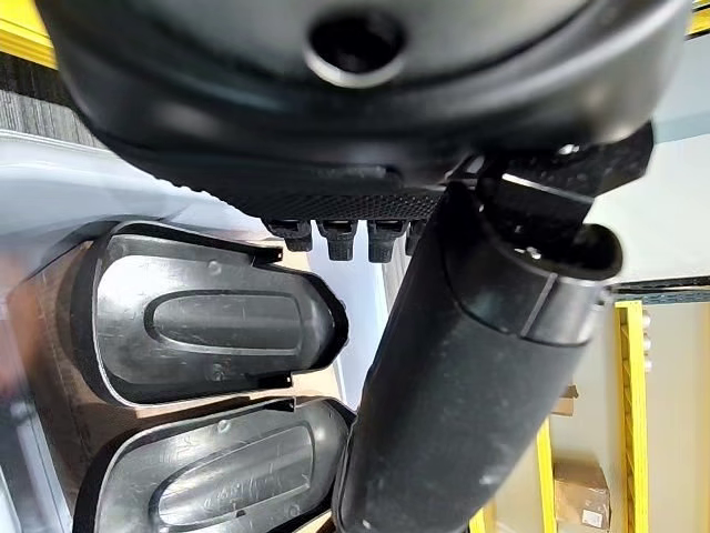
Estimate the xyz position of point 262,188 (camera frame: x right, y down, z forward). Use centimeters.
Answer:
(-2.1, -1.8, 6.4)

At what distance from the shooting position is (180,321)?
25.0 cm

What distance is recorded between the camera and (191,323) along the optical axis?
10.07 inches

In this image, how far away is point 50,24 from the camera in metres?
0.041

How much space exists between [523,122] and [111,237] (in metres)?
0.256

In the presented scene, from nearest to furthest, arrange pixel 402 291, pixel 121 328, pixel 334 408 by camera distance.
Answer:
1. pixel 402 291
2. pixel 121 328
3. pixel 334 408

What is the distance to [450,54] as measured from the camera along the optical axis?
0.040 metres

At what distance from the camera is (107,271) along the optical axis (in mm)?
219

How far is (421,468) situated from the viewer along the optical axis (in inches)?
2.50

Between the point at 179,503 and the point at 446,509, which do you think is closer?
the point at 446,509

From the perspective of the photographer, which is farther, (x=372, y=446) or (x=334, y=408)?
(x=334, y=408)

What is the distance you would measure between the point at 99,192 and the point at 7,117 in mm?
484

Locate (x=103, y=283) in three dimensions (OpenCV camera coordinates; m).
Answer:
(-0.174, 0.001, 0.218)

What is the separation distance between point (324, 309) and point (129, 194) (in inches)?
8.05

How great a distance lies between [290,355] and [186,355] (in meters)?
0.094

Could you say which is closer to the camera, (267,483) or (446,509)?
(446,509)

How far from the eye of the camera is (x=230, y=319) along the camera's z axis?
278mm

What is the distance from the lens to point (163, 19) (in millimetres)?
38

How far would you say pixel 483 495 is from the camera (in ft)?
0.215

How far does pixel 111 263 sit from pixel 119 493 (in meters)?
0.142

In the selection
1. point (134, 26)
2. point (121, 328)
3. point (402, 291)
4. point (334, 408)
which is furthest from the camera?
point (334, 408)

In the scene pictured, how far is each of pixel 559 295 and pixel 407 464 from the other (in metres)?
0.041

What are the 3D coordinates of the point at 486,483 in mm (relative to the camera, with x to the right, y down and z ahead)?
(22, 38, 64)
